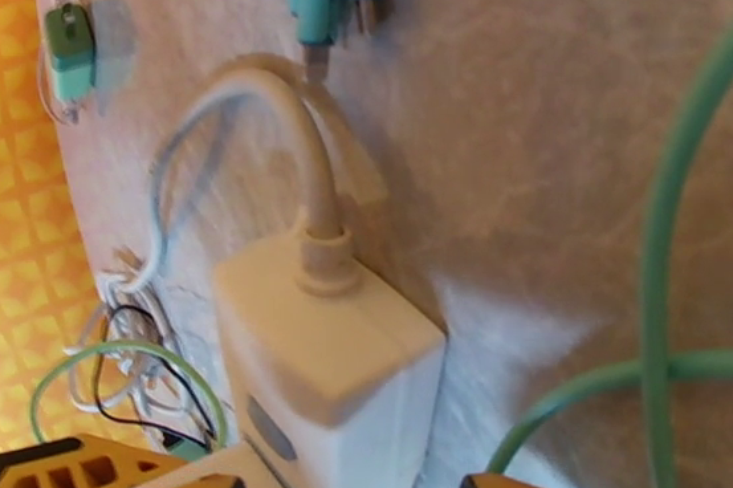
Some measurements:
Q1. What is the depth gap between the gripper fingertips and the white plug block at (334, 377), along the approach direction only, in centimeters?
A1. 1.4

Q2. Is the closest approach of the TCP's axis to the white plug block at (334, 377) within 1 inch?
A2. yes

